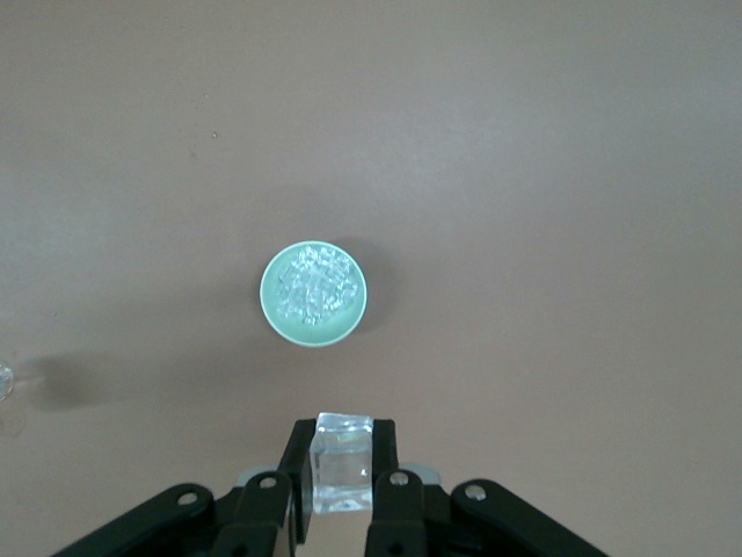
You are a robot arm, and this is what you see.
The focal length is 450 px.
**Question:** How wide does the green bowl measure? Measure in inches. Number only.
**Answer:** 5.3

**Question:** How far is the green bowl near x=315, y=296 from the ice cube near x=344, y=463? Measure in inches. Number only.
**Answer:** 17.3

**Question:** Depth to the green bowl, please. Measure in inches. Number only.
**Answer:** 23.2

